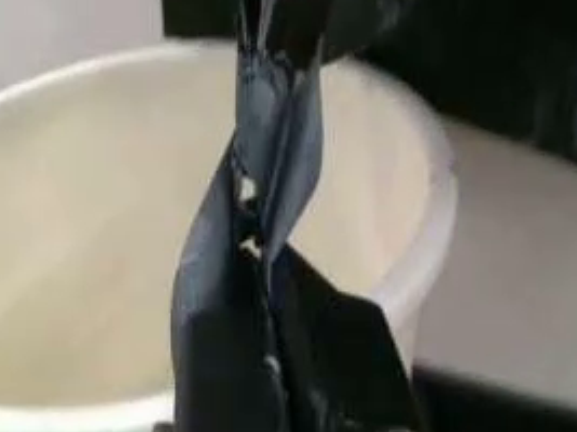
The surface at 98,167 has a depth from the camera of 15.4 inches.
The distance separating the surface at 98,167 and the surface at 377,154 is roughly 6.3 inches.
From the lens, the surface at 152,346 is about 16.0 inches away.
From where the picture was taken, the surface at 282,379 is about 4.3 inches away.
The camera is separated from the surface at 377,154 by 13.1 inches.
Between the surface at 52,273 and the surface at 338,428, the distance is 12.6 inches.
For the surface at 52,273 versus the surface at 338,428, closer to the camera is the surface at 338,428.
